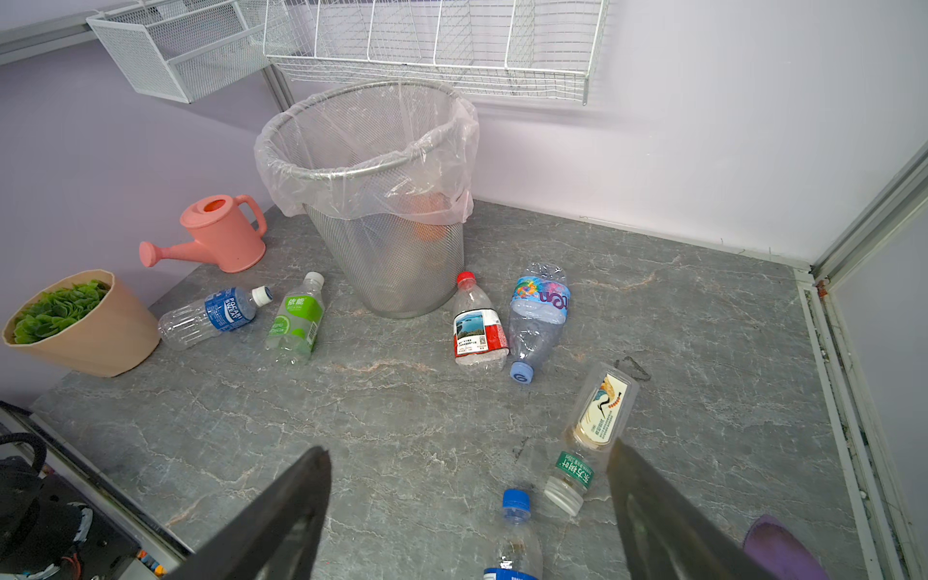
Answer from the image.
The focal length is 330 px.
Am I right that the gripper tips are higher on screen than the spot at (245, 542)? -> yes
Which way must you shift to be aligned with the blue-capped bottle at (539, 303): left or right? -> right
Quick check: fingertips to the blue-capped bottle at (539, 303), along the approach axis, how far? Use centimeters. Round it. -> 38 centimeters
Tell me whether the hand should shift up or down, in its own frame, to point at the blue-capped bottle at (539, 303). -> down
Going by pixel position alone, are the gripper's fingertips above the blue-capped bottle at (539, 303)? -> no
